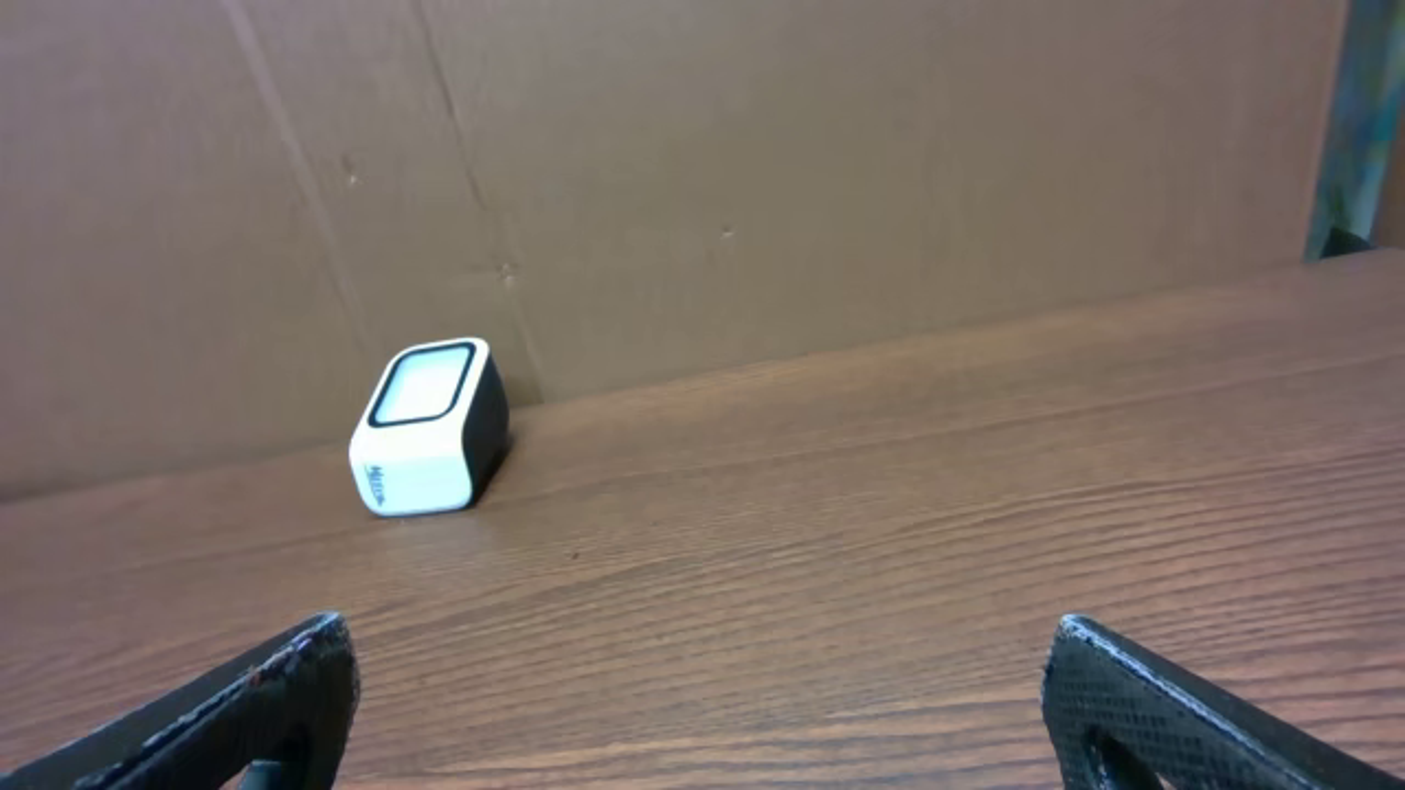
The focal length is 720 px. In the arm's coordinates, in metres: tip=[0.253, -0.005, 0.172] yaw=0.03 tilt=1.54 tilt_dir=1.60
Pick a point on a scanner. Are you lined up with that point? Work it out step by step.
Scanner: at (429, 429)
Where the gripper would land, going straight down: below the image
Gap right in the image: about -0.220 m
Gap up in the image: about 0.369 m
Image right, in the arm's axes = (cos(yaw), sin(yaw)) = (cos(0.03), sin(0.03)) = (1.000, 0.030)
Image up, in the arm's axes = (-sin(yaw), cos(yaw)) = (-0.030, 1.000)
Move = gap right * image right + gap up * image up = -0.220 * (1.000, 0.030) + 0.369 * (-0.030, 1.000) = (-0.231, 0.362) m
Goal = tip + move = (0.253, -0.005) + (-0.231, 0.362) = (0.022, 0.357) m
Distance to move = sqrt((-0.231)^2 + 0.362^2) = 0.429 m
Lined up (within 0.02 m)? 0.429 >= 0.02, so no
